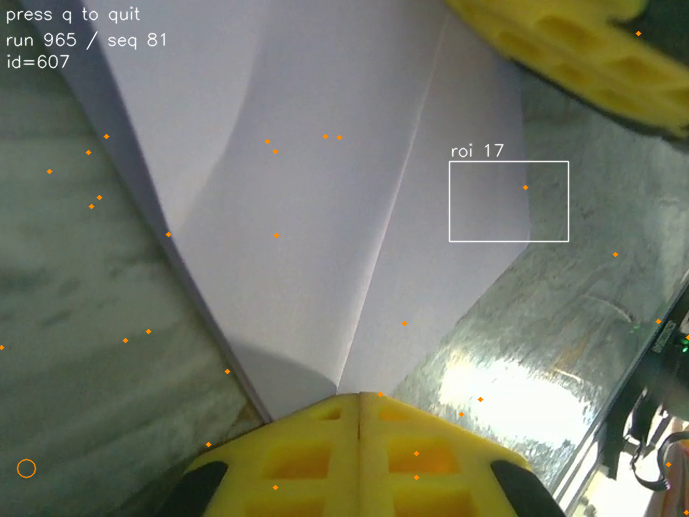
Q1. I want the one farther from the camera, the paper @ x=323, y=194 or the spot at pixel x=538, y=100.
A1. spot at pixel x=538, y=100

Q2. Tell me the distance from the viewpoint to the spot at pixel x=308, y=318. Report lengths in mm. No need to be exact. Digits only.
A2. 79

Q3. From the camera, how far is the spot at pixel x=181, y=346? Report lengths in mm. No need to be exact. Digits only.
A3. 63

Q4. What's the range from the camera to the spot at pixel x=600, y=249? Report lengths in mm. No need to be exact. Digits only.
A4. 186

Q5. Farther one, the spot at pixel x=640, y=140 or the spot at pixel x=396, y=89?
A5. spot at pixel x=640, y=140

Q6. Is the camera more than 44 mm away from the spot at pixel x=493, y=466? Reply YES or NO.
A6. YES

